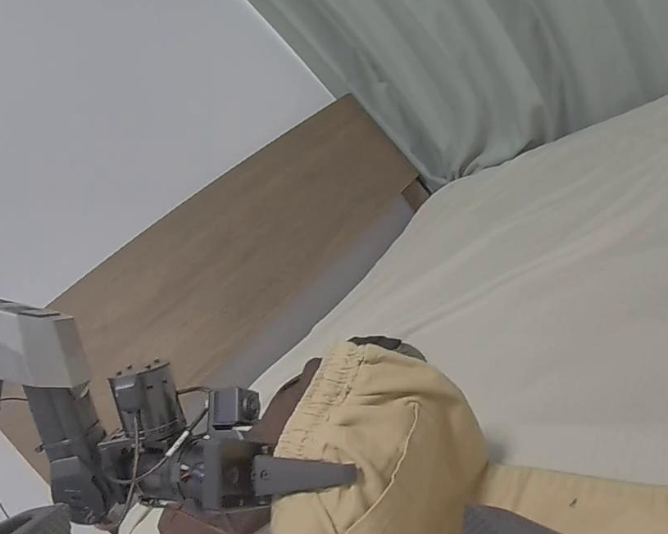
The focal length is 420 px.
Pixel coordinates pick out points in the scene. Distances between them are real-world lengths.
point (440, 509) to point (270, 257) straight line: 952 millimeters
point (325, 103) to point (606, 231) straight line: 1154 millimeters
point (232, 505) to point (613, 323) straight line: 453 millimeters
